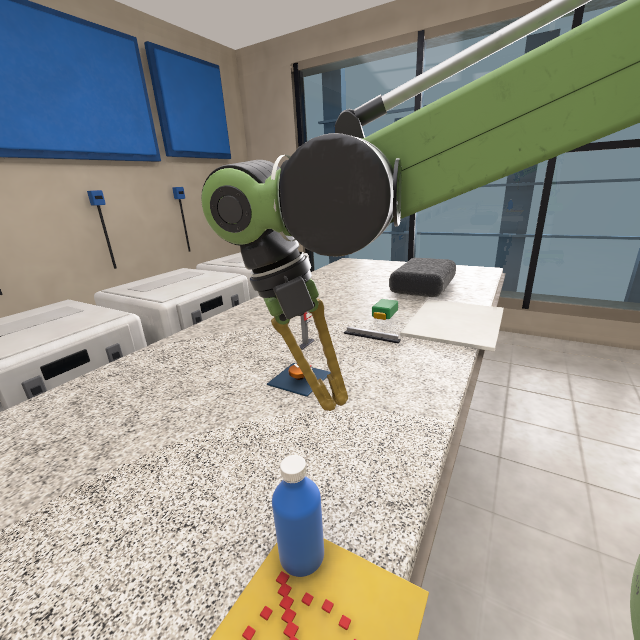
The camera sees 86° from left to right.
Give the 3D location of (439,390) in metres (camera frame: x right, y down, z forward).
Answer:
(0.391, 0.231, 1.123)

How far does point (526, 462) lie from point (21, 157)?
12.902 feet

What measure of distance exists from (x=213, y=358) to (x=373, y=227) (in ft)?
4.115

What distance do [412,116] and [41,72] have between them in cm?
340.5

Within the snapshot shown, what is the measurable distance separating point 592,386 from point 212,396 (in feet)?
9.562

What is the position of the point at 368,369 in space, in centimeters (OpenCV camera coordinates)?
(18.0, 18.3, 127.1)

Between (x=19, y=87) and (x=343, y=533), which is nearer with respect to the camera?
(x=343, y=533)

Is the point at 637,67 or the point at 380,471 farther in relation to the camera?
the point at 380,471

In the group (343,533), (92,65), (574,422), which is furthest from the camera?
(92,65)

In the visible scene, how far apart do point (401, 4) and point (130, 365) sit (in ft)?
12.636

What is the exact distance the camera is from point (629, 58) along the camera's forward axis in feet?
0.813

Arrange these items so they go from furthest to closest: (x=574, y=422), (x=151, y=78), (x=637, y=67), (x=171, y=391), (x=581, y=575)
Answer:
(x=151, y=78) → (x=574, y=422) → (x=581, y=575) → (x=171, y=391) → (x=637, y=67)

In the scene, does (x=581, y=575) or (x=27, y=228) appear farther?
(x=27, y=228)

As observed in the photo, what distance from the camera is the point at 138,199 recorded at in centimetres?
333.8

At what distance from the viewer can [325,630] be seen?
53.2cm

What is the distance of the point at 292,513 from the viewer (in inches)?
21.69

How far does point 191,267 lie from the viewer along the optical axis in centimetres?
399.6

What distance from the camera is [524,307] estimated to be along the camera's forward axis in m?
3.494

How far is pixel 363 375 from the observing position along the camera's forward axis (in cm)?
123.4

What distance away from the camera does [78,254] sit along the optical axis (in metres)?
2.952

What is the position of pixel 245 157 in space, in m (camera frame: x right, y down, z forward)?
(-0.975, -2.126, 4.490)

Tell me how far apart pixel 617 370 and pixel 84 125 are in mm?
4791

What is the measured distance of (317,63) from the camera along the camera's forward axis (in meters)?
3.685
